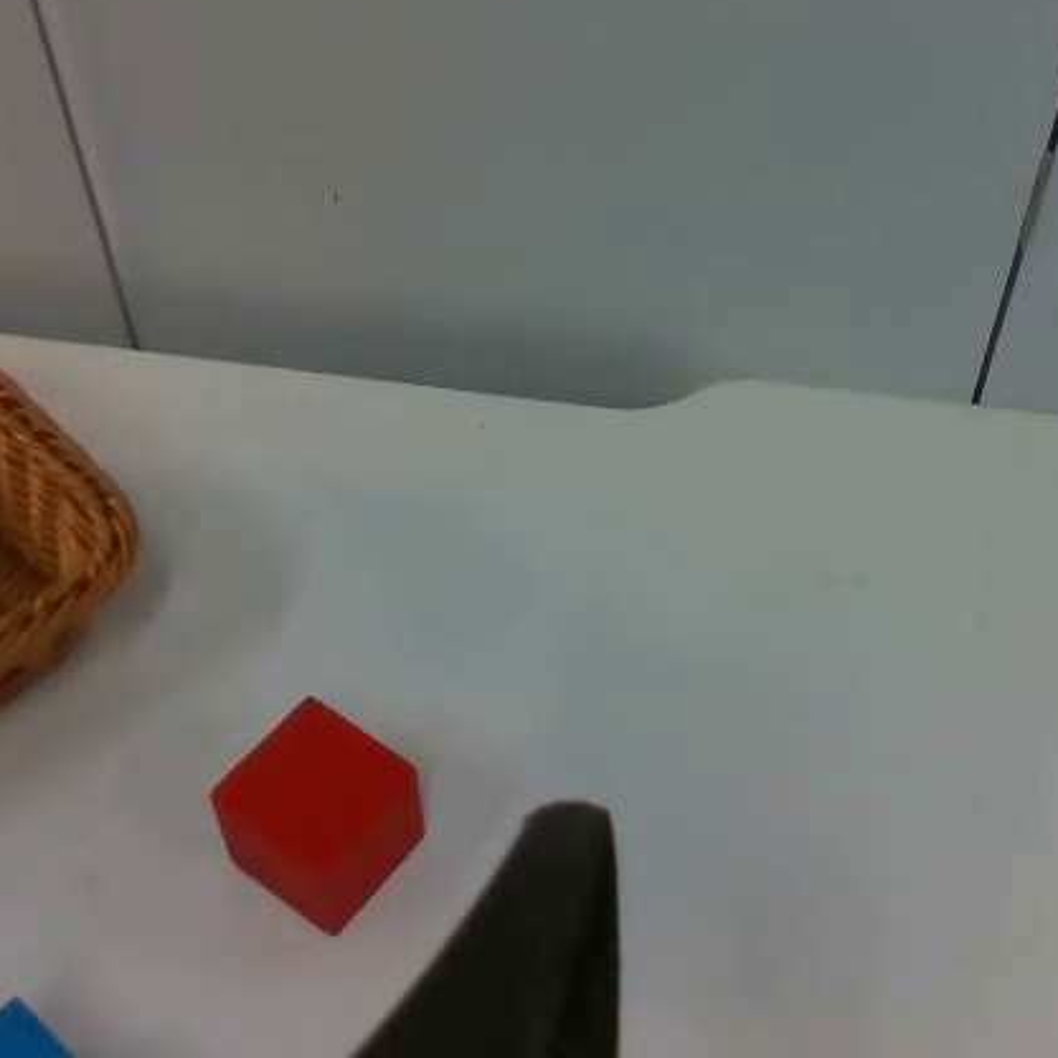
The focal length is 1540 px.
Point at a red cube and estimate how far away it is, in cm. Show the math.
Pixel: (320, 813)
Edge pixels: (258, 882), (381, 740)
Size in the image = √((381 - 258)² + (882 - 740)²) = 188 px
Real size ≈ 6.5 cm
Depth = focal length × real size / size in the image = 1540 × 6.5 / 188 = 53.2 cm
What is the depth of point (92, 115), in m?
0.645
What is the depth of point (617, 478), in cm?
68.1
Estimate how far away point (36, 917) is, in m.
0.530
